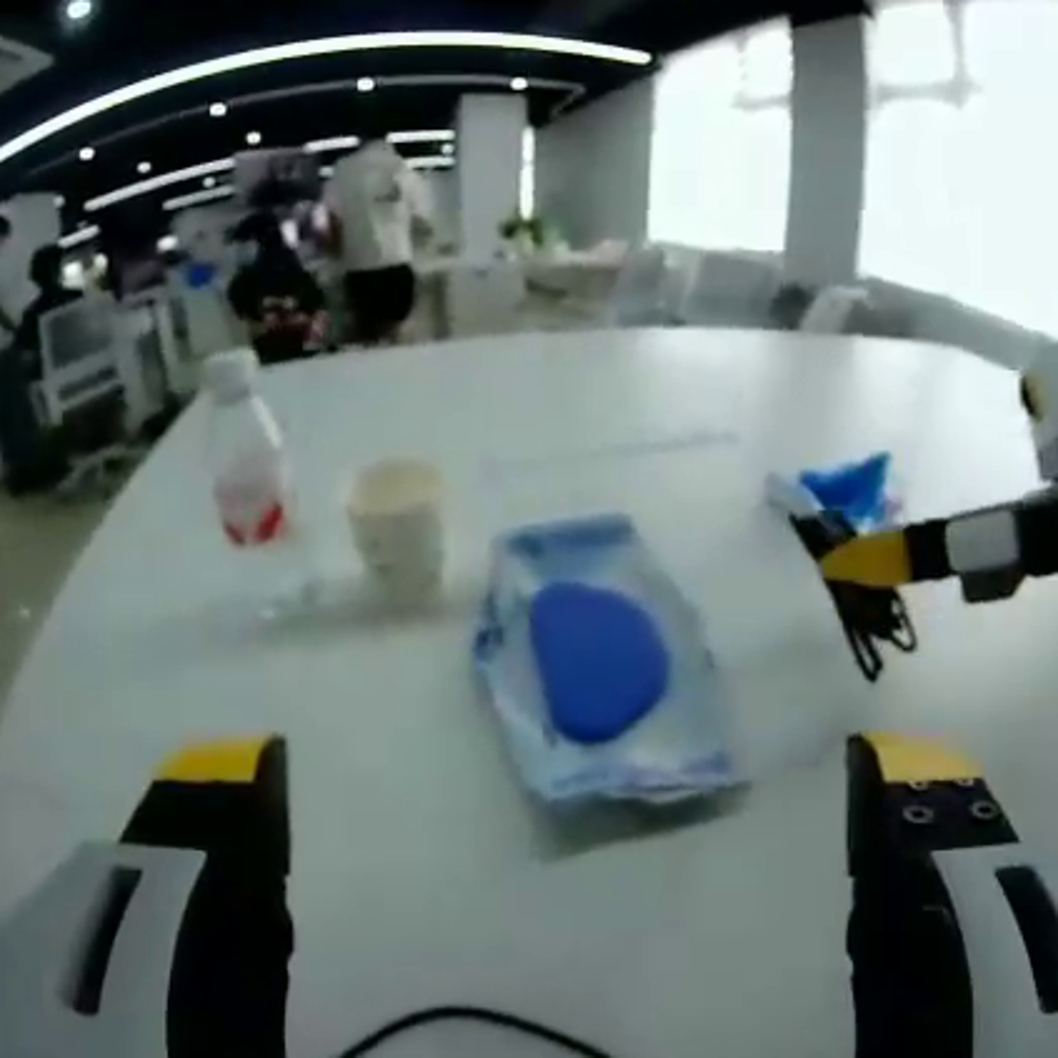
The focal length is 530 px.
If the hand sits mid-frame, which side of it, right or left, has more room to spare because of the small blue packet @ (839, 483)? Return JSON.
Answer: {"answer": "left"}
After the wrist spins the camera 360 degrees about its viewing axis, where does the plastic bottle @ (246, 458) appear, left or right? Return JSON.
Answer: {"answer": "left"}
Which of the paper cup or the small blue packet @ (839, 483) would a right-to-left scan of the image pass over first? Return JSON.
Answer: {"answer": "the small blue packet"}
